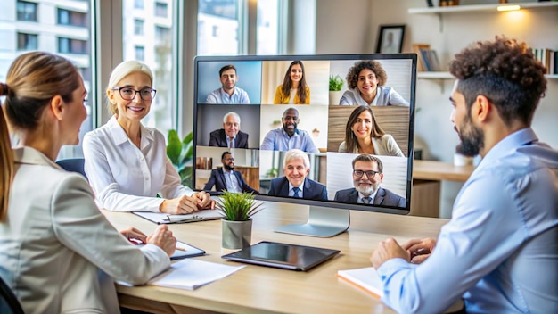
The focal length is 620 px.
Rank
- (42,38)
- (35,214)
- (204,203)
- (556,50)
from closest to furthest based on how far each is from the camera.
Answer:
(35,214) → (204,203) → (42,38) → (556,50)

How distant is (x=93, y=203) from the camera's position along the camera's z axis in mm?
1337

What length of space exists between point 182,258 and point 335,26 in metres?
3.83

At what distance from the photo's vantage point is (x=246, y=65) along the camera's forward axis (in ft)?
6.48

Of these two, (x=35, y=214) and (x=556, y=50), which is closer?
(x=35, y=214)

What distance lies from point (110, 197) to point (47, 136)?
32.0 inches

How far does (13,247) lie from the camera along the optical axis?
131 cm

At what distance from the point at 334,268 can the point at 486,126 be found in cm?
50

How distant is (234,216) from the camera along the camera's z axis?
5.64 feet

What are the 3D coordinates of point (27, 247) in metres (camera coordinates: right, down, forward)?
(-0.53, 0.19, 1.30)

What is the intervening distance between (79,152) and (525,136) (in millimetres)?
2229

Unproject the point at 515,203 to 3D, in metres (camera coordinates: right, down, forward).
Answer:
(0.46, 0.09, 1.22)

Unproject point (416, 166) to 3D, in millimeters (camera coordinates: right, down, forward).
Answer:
(1033, 70, 4680)

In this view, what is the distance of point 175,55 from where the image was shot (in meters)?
3.71

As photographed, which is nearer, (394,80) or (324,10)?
(394,80)

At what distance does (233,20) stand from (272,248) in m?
2.91

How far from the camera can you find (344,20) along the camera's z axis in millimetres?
5223

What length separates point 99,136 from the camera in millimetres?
2268

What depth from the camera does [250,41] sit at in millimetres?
4422

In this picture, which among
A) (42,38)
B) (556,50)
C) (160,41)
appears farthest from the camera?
(556,50)

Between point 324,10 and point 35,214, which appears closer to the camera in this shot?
point 35,214

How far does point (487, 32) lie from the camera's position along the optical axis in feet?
17.0

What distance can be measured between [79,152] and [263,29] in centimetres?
209
